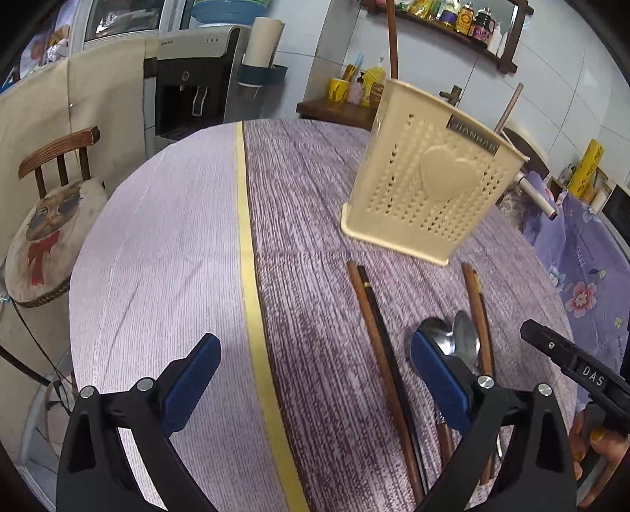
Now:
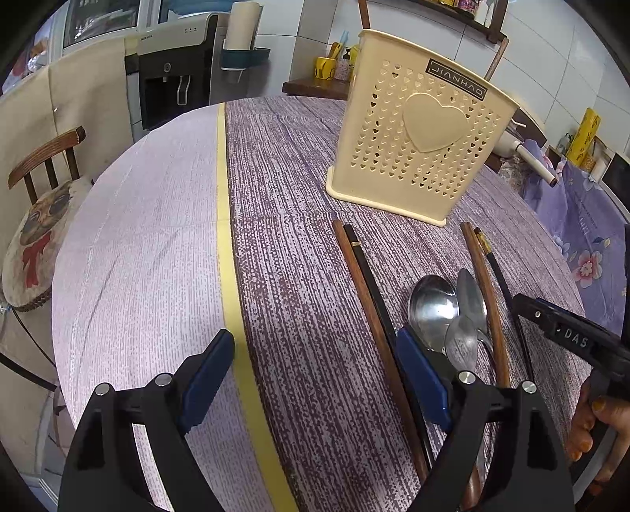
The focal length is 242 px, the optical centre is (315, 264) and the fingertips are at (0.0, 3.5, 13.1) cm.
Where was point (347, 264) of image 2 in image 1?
[359, 303]
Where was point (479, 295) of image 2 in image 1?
[474, 332]
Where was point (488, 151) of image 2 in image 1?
[493, 200]
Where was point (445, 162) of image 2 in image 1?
[453, 209]
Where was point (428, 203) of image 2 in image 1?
[434, 245]
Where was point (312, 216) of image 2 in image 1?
[329, 254]
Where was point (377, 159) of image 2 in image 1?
[391, 204]
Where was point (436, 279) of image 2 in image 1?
[435, 322]
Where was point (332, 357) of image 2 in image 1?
[344, 386]
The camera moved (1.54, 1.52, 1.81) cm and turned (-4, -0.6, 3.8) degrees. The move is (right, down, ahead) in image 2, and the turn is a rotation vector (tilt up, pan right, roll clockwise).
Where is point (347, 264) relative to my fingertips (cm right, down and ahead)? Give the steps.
In image 1: (359, 303)
Lens distortion: small
Corrected for the turn = (359, 303) rotated by (4, 0.6, -3.8) degrees = (363, 283)
Parallax in y = 283 − 264 = 19 px
Pixels from centre = 283 − 264 = 19 px
Depth = (focal length × move down − pixels from centre × move ahead) ÷ parallax = (242 × 1.52 − 19 × 1.81) ÷ 19 = (367.84 − 34.39) ÷ 19 = 333.45 ÷ 19 = 17.6 cm
Right of the camera = (x − centre x) × depth ÷ focal length = (347 − 315) × 17.6 ÷ 242 = 2.3 cm
Down from the camera = (y − centre y) × depth ÷ focal length = (264 − 264) × 17.6 ÷ 242 = 0.0 cm
Offset = (right, down, depth) − fingertips = (2.3, 0.0, 17.6) − (0.0, 3.5, 13.1) = (2.3, -3.5, 4.5) cm
If I closed now, would that point be between the fingertips? no
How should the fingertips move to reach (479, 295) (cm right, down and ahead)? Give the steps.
In image 1: (474, 332)
Lens distortion: too large to triangulate
Estimated depth ≈ 15.8 cm
Right of the camera ≈ 12.9 cm
Down from the camera ≈ 2.4 cm
Offset = (right, down, depth) − fingertips = (12.9, 2.4, 15.8) − (0.0, 3.5, 13.1) = (12.9, -1.1, 2.7) cm
If I closed now, would that point be between the fingertips? no
